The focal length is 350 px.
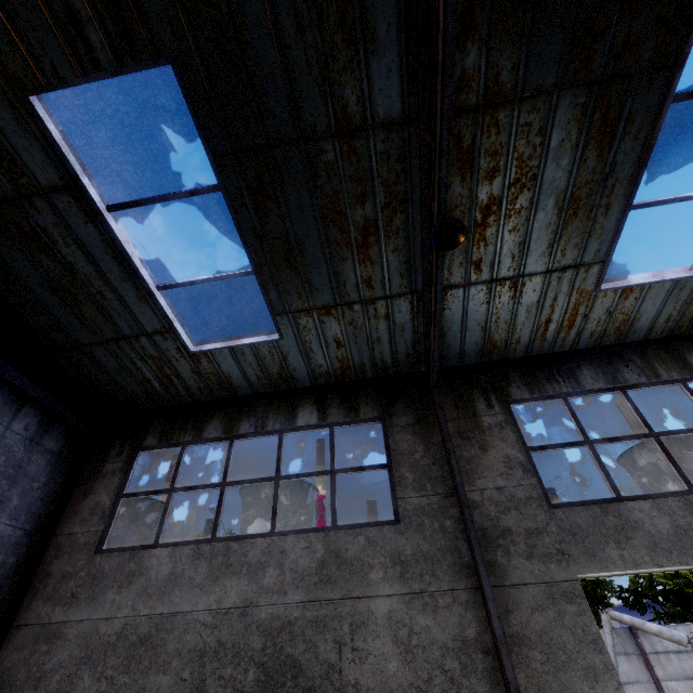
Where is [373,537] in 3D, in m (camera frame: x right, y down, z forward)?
(0.44, 3.17, 5.75)

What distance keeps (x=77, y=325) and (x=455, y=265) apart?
7.16 m

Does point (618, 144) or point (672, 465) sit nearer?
point (618, 144)

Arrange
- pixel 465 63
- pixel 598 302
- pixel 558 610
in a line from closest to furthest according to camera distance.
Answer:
pixel 465 63 < pixel 558 610 < pixel 598 302

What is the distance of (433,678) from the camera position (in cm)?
455

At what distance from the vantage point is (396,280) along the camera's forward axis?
622 centimetres

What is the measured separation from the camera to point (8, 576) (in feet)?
19.6

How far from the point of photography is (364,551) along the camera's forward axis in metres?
5.64

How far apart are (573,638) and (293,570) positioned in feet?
13.1

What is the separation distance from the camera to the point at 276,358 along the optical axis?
292 inches

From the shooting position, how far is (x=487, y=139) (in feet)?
15.6

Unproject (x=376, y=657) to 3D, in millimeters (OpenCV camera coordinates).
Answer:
(410, 4285, 4770)

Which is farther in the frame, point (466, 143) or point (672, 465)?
point (672, 465)

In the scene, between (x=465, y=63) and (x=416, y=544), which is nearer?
(x=465, y=63)

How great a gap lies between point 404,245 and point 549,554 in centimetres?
528

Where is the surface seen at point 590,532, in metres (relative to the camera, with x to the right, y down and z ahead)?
(3.74, 2.85, 5.31)

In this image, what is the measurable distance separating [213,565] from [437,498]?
13.0ft

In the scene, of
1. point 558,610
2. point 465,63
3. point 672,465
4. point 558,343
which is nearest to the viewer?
point 465,63

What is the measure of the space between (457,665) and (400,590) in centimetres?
106

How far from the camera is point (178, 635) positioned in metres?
5.31

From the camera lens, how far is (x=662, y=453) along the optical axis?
596 cm

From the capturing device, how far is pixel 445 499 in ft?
19.5

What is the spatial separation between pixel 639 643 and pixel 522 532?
18756 mm
